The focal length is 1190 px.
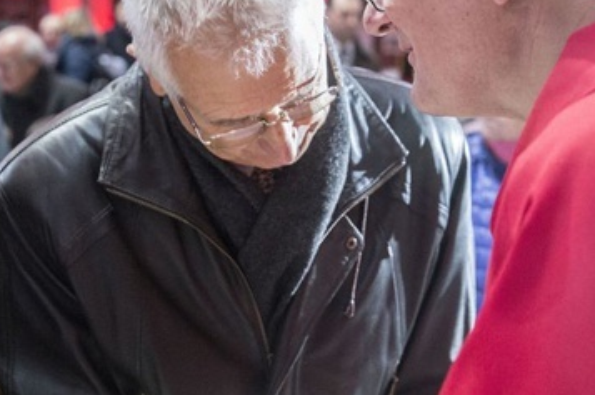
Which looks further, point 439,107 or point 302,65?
point 302,65

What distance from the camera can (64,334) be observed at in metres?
1.85

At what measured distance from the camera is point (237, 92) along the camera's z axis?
180 cm

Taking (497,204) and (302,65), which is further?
(302,65)

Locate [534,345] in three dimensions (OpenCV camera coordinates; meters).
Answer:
(0.19, 0.12, 0.98)

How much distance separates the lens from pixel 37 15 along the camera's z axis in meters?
11.5

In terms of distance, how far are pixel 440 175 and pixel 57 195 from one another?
0.64 meters

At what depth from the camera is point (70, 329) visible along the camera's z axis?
186cm

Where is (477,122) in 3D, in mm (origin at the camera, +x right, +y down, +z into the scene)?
(467, -195, 3135)

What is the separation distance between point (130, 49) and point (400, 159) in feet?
1.57

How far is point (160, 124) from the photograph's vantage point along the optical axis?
1.92 m

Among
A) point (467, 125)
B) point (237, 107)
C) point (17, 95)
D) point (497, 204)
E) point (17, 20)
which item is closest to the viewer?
point (497, 204)

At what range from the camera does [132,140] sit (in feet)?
6.23

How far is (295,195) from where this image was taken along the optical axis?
6.18 feet

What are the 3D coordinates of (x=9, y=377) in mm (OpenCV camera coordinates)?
(-450, 281, 1840)

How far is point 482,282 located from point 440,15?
1778 mm

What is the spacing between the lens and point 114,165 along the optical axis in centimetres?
187

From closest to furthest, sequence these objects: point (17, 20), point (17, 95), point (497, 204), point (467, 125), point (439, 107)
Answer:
point (497, 204) → point (439, 107) → point (467, 125) → point (17, 95) → point (17, 20)

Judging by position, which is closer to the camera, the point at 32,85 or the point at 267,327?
the point at 267,327

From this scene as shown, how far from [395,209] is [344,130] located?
0.55ft

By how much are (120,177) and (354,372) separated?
1.60ft

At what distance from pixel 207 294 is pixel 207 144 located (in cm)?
24

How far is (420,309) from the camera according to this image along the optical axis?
2.03 meters
